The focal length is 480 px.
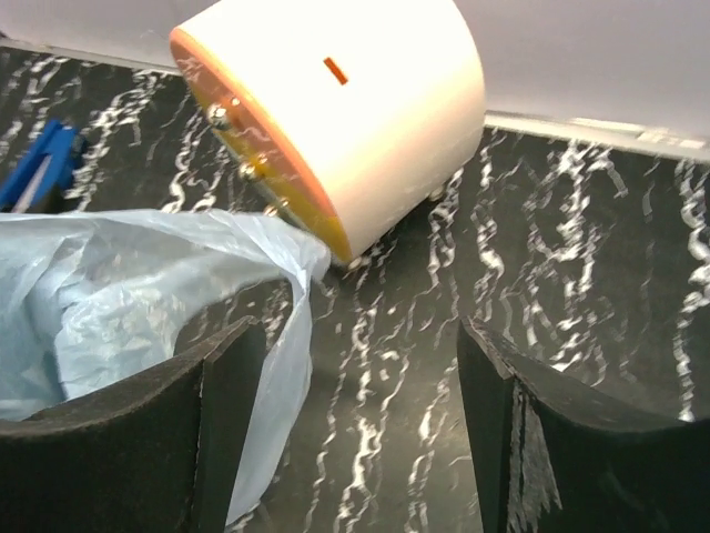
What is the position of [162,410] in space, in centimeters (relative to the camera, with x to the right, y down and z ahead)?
(-3.3, 2.4, 8.3)

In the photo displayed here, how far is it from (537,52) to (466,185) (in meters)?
0.161

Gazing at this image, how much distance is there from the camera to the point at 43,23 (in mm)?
720

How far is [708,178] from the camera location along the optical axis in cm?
51.9

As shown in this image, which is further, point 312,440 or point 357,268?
point 357,268

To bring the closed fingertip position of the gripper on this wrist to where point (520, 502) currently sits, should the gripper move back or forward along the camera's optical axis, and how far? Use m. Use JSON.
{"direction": "back", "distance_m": 0.064}

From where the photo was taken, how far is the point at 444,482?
0.443 m

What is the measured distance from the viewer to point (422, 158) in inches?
15.41

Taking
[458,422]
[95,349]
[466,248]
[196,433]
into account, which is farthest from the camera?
[466,248]

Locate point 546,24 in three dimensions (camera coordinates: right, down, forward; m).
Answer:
(0.195, -0.246, 0.479)

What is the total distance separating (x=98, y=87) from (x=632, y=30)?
2.227ft

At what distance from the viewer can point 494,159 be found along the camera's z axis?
565 millimetres

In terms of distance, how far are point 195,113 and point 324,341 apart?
1.195 ft

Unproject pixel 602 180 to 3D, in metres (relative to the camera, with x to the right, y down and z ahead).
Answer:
(0.285, -0.099, 0.536)

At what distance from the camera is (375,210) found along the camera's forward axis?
0.393m

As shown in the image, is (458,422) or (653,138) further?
(653,138)

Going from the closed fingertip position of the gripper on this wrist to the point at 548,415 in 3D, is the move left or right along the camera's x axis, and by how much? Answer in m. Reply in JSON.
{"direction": "right", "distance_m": 0.029}

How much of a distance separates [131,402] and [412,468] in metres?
0.417

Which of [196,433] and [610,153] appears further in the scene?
[610,153]

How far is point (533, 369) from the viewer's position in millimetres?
99

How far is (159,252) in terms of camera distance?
0.821 feet

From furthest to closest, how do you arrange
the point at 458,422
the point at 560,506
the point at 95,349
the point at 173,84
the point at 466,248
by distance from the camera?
the point at 173,84 > the point at 466,248 > the point at 458,422 > the point at 95,349 > the point at 560,506

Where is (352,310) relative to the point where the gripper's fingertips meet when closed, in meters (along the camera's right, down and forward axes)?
(-0.003, 0.028, 0.371)

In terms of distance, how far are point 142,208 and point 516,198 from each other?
45.2 cm

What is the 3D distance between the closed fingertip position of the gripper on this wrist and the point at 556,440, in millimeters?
86

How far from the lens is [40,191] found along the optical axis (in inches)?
23.87

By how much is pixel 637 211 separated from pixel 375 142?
34.3 cm
